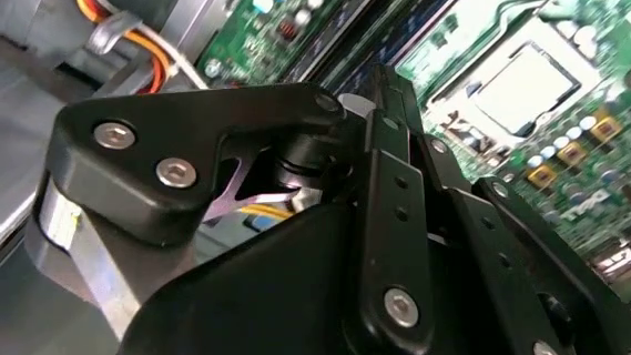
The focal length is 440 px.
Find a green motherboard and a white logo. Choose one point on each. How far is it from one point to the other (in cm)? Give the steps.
Green motherboard: pixel (560, 77), depth: about 18.9 cm
White logo: pixel (600, 196), depth: about 23.1 cm
Offset across the image: about 7.2 cm
Depth offset = 23.1 - 18.9 = 4.2 cm
Straight-line distance = sqrt(offset across the image^2 + depth offset^2) = sqrt(7.2^2 + 4.2^2) = 8.3 cm
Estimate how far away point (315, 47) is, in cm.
17.2
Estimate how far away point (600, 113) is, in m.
0.202
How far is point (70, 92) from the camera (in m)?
0.136
